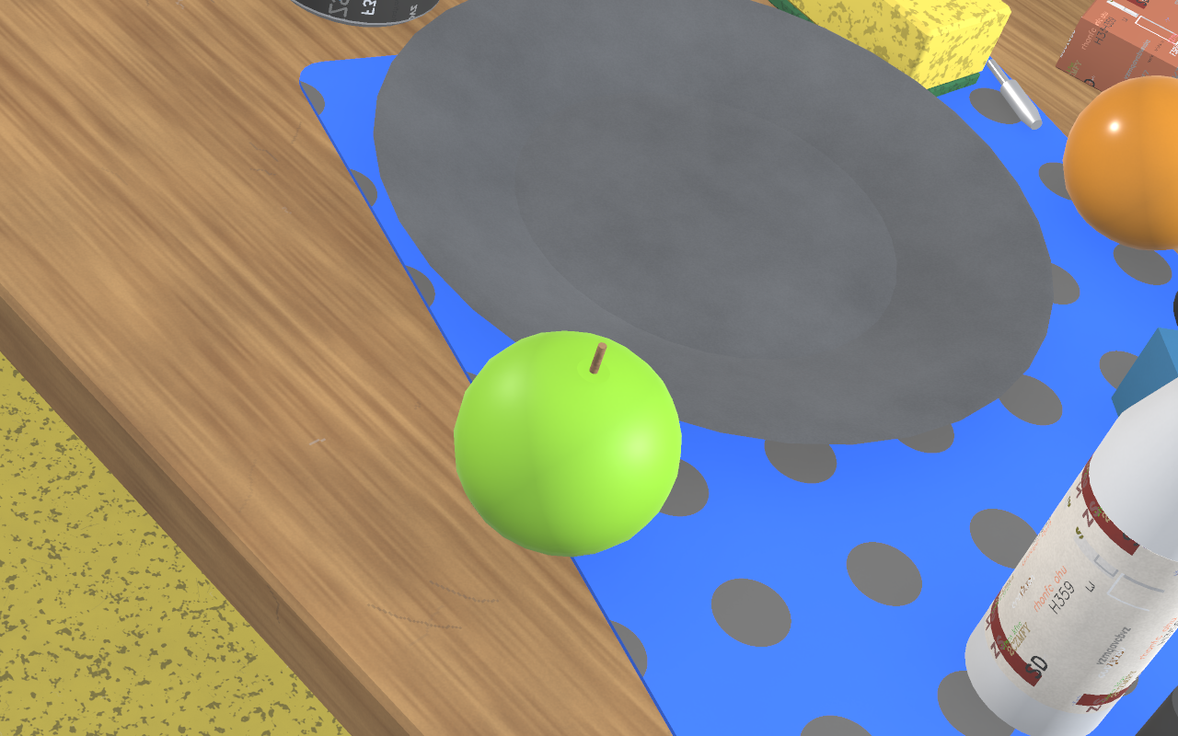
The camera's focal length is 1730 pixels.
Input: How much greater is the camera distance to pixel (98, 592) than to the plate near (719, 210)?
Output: Approximately 75.8 centimetres.
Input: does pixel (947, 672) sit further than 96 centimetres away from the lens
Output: No
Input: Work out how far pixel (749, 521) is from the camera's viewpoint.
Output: About 54.6 centimetres from the camera.
